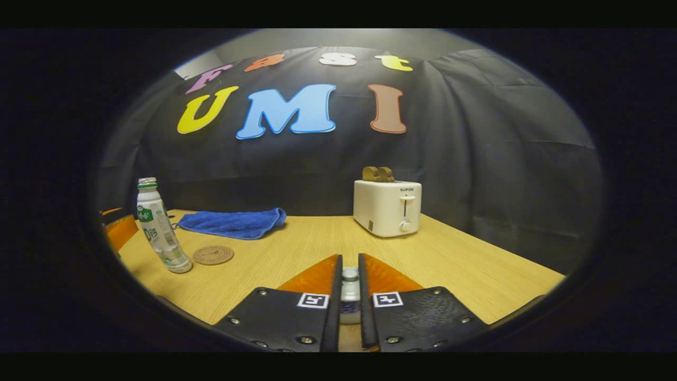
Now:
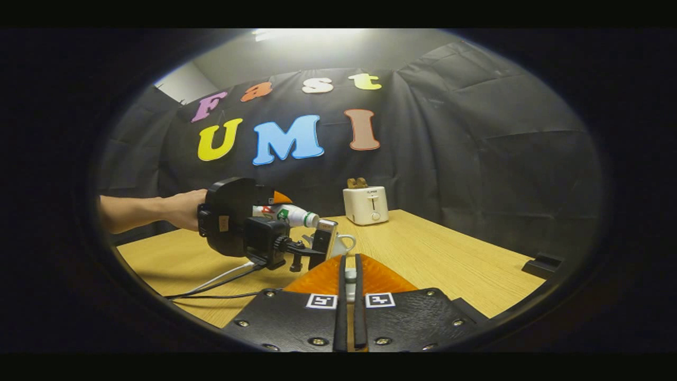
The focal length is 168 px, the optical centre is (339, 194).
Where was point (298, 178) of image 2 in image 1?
[295, 159]
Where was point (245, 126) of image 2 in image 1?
[239, 95]
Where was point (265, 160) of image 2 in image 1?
[253, 133]
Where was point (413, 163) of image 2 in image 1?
[445, 158]
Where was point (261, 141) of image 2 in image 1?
[252, 110]
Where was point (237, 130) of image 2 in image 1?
[228, 98]
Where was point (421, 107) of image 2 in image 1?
[456, 95]
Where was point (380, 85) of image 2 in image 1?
[410, 68]
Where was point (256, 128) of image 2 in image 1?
[251, 95]
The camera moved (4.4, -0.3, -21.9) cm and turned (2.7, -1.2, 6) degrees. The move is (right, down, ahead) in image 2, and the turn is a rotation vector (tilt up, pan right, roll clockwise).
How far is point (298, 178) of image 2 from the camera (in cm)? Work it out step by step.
Same point in image 1: (295, 159)
Lens distortion: too large to triangulate
Estimated depth ≈ 77.9 cm
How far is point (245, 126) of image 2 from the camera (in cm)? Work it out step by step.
Same point in image 1: (239, 95)
Lens distortion: too large to triangulate
Estimated depth ≈ 77.2 cm
